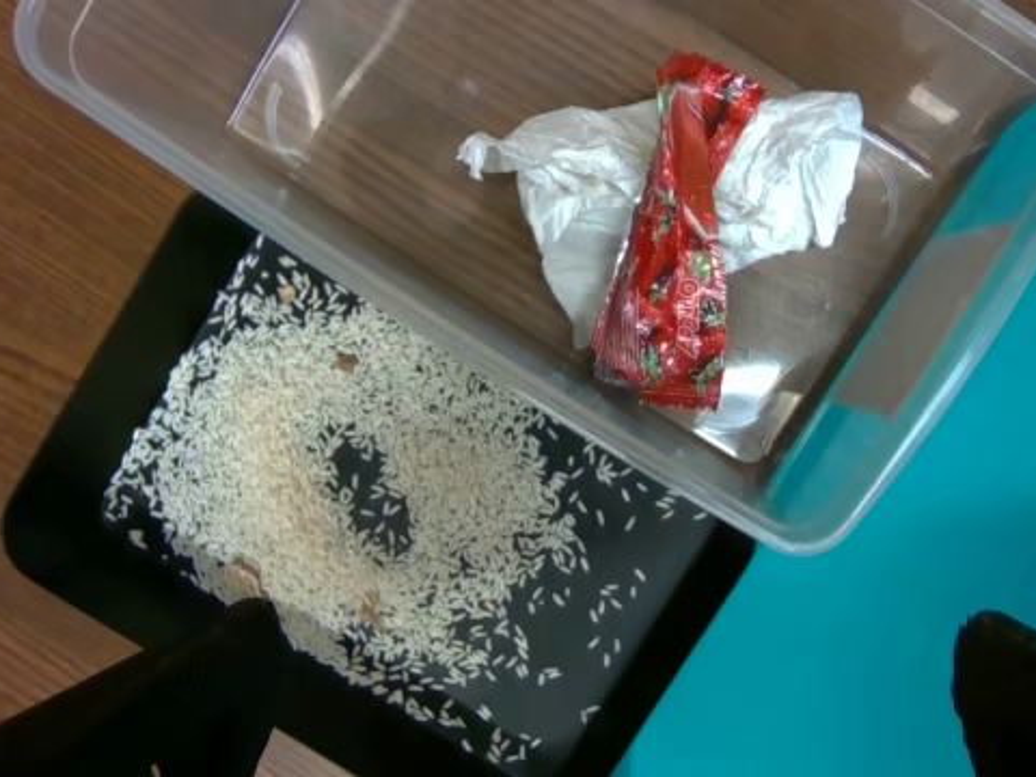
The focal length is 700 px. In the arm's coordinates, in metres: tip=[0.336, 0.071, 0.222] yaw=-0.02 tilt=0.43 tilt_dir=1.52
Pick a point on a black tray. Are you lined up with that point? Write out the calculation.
Black tray: at (67, 551)
Going straight down, the gripper lands at: (614, 453)
Gap right in the image ≈ -0.241 m
Gap up in the image ≈ -0.045 m
Image right, in the arm's axes = (cos(yaw), sin(yaw)) = (cos(-0.02), sin(-0.02)) = (1.000, -0.020)
Image up, in the arm's axes = (-sin(yaw), cos(yaw)) = (0.020, 1.000)
Move = gap right · image right + gap up · image up = -0.241 · (1.000, -0.020) + (-0.045) · (0.020, 1.000) = (-0.242, -0.040) m
Goal = tip + move = (0.336, 0.071) + (-0.242, -0.040) = (0.094, 0.031) m
Distance to move = √((-0.242)² + (-0.040)²) = 0.245 m
Lined up (within 0.02 m)? 0.245 ≥ 0.02, so no
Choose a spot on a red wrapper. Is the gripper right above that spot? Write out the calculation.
Red wrapper: at (661, 322)
Going straight down, the gripper lands at: (614, 453)
Gap right in the image ≈ 0.017 m
Gap up in the image ≈ 0.055 m
Image right, in the arm's axes = (cos(yaw), sin(yaw)) = (cos(-0.02), sin(-0.02)) = (1.000, -0.020)
Image up, in the arm's axes = (-sin(yaw), cos(yaw)) = (0.020, 1.000)
Move = gap right · image right + gap up · image up = 0.017 · (1.000, -0.020) + 0.055 · (0.020, 1.000) = (0.018, 0.055) m
Goal = tip + move = (0.336, 0.071) + (0.018, 0.055) = (0.354, 0.126) m
Distance to move = √(0.018² + 0.055²) = 0.058 m
Lined up (within 0.02 m)? 0.058 ≥ 0.02, so no
